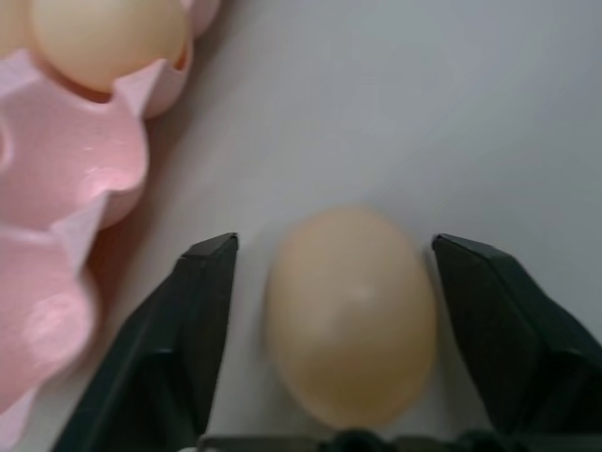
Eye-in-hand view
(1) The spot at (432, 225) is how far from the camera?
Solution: 10.5 centimetres.
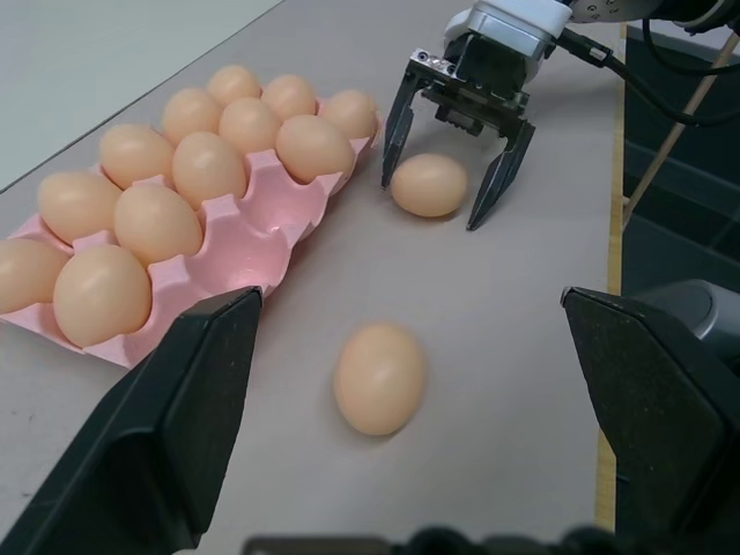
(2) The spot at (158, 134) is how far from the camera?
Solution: 26.8 centimetres.
